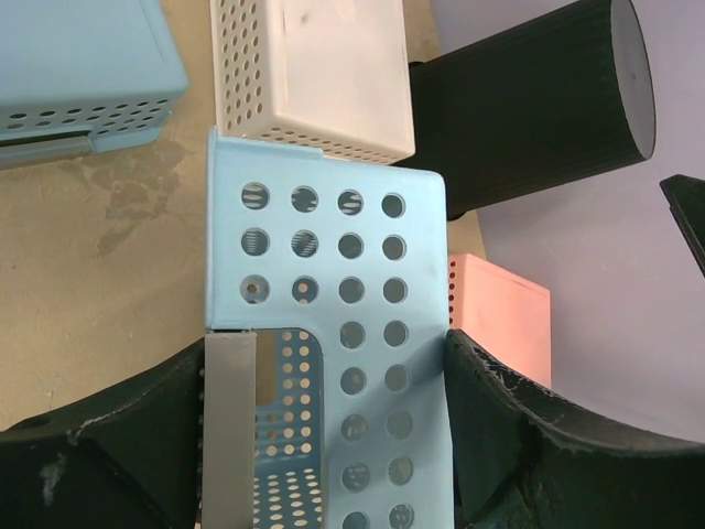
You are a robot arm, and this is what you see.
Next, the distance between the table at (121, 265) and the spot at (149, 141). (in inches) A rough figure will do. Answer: 4
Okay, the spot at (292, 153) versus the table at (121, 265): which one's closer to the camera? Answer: spot at (292, 153)
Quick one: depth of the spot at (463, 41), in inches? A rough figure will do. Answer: 27
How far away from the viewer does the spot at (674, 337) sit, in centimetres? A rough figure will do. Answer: 63
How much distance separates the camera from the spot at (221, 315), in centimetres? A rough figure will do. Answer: 12
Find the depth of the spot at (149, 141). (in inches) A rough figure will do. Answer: 13
